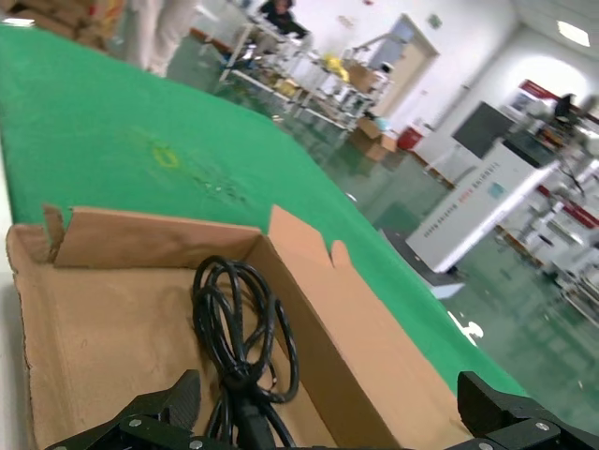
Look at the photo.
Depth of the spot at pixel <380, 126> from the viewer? 5.18 m.
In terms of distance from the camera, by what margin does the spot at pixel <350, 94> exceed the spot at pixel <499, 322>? 2.00 m.
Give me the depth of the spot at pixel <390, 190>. 4.48 m.
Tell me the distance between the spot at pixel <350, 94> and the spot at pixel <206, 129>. 5.01 m.
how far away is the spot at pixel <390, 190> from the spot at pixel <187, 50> 2.89 m.
